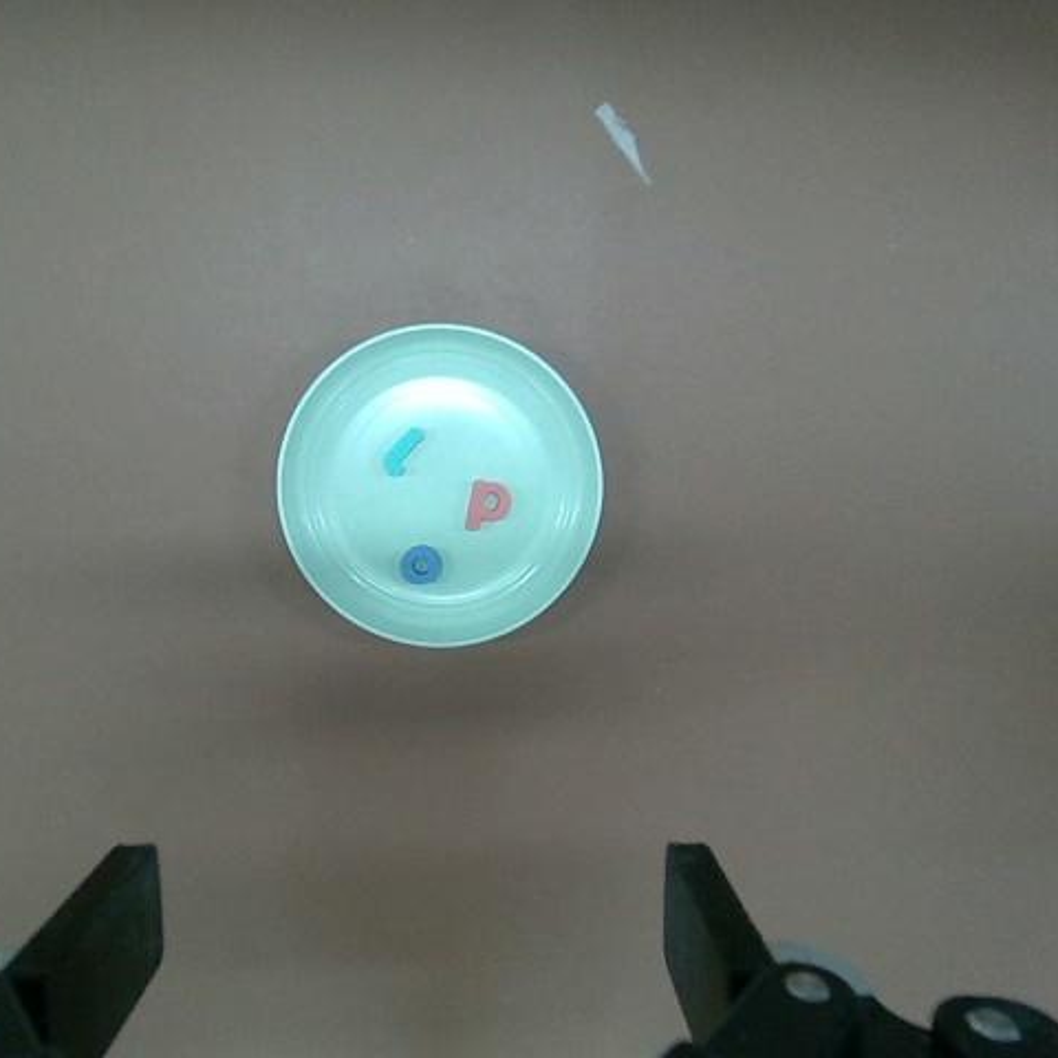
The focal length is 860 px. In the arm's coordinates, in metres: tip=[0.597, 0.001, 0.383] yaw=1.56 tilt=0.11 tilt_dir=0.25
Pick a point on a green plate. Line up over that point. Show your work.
Green plate: at (336, 397)
Where the gripper would land: (435, 519)
Error right in the image ≈ -0.058 m
Error up in the image ≈ 0.077 m
Image right, in the arm's axes = (cos(yaw), sin(yaw)) = (cos(1.56), sin(1.56)) = (0.011, 1.000)
Image up, in the arm's axes = (-sin(yaw), cos(yaw)) = (-1.000, 0.011)
Move = error right · image right + error up · image up = -0.058 · (0.011, 1.000) + 0.077 · (-1.000, 0.011) = (-0.078, -0.057) m
Target = tip + move = (0.597, 0.001) + (-0.078, -0.057) = (0.519, -0.056) m
Length of the move = √((-0.078)² + (-0.057)²) = 0.097 m
Lined up to begin with (within 0.02 m)? 0.097 ≥ 0.02, so no
